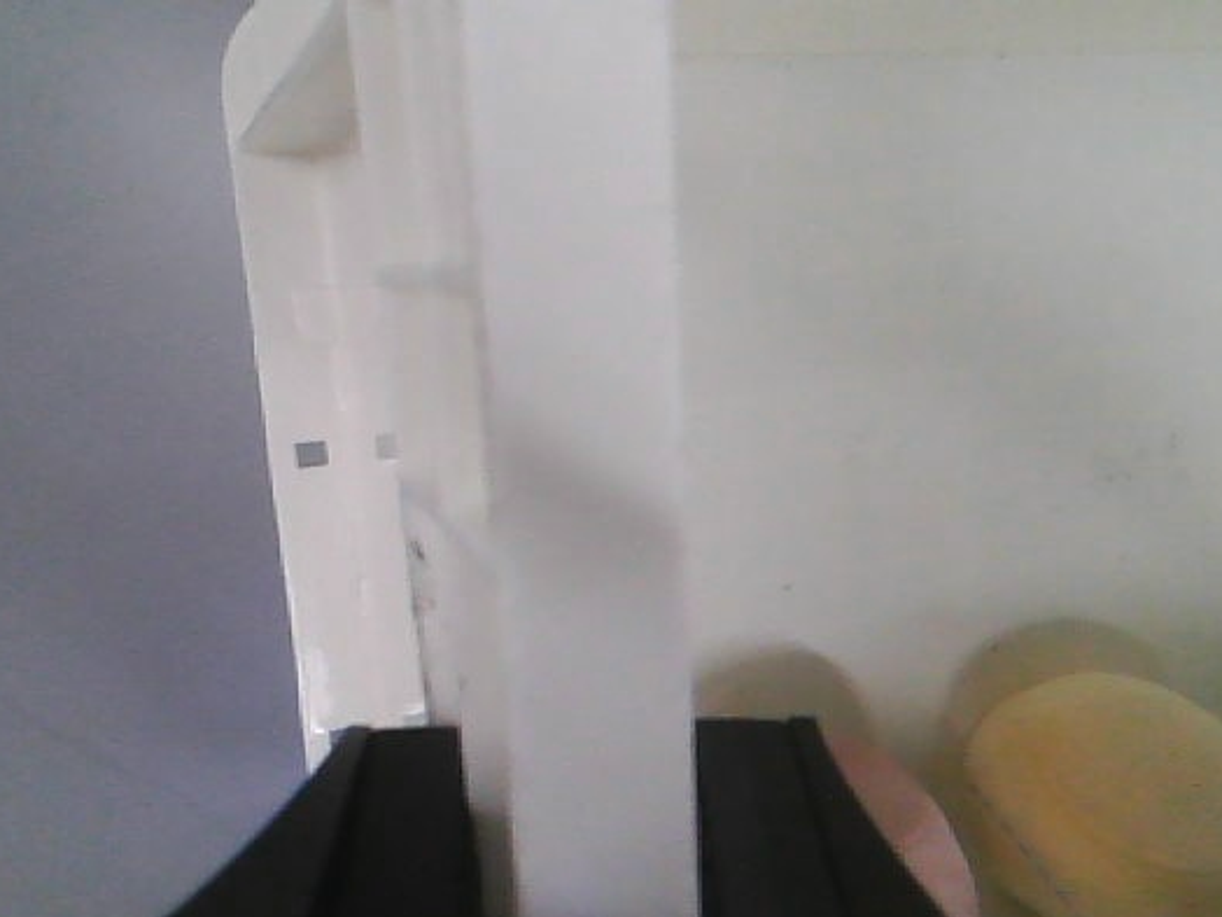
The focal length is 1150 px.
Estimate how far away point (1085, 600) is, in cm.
37.8
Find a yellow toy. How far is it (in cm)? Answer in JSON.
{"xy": [1120, 806], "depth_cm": 30.9}
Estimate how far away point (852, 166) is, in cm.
33.6
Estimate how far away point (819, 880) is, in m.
0.084
